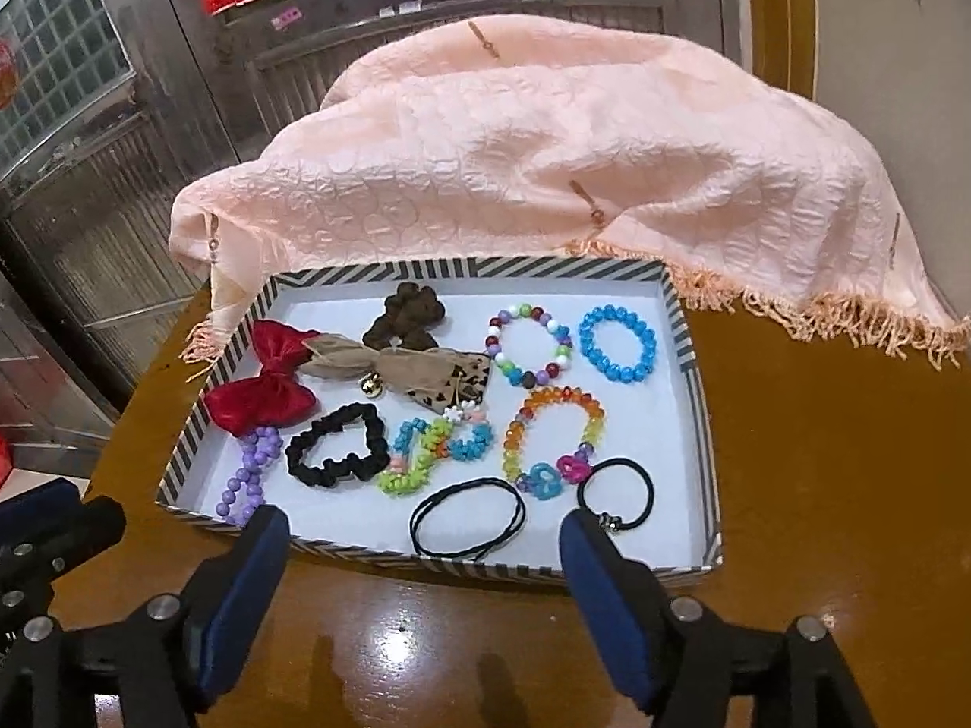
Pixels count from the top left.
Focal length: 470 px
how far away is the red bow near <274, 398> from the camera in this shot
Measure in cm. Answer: around 32.2 centimetres
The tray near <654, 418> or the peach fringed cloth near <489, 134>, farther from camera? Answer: the peach fringed cloth
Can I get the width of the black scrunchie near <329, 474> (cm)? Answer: around 6.7 centimetres
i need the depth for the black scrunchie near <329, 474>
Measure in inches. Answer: around 10.9 inches
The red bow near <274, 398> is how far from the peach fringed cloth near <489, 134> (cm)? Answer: around 27.9 centimetres
